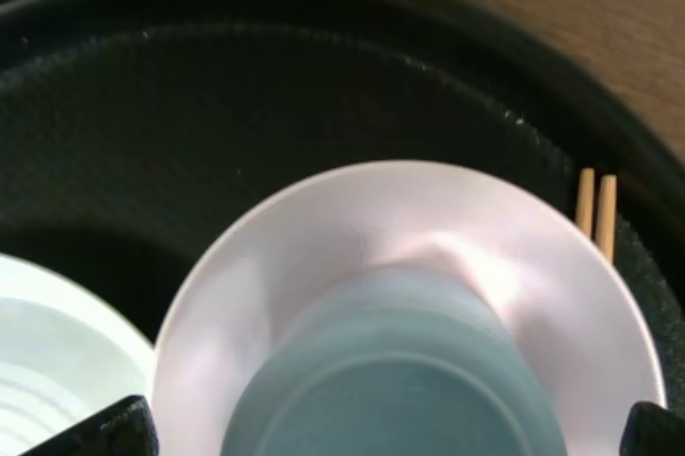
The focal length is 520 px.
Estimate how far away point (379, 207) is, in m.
0.131
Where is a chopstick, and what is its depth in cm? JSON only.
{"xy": [606, 220], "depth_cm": 15.8}
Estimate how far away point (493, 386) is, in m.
0.078
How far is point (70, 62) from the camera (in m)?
0.177
